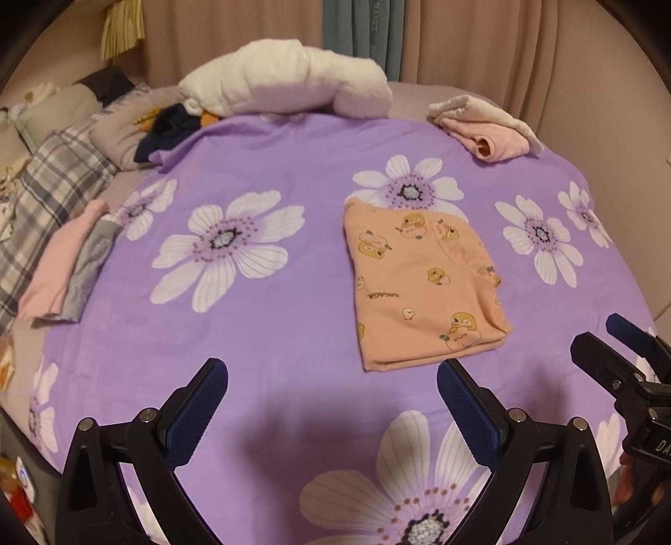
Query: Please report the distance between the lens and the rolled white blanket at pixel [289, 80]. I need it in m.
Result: 0.395 m
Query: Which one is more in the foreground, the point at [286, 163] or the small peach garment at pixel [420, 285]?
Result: the small peach garment at pixel [420, 285]
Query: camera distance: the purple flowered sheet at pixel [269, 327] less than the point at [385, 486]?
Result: no
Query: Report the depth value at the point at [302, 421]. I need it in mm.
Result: 217 mm
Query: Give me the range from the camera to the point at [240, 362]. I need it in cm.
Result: 25.2 cm
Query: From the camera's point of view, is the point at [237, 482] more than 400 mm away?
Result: no
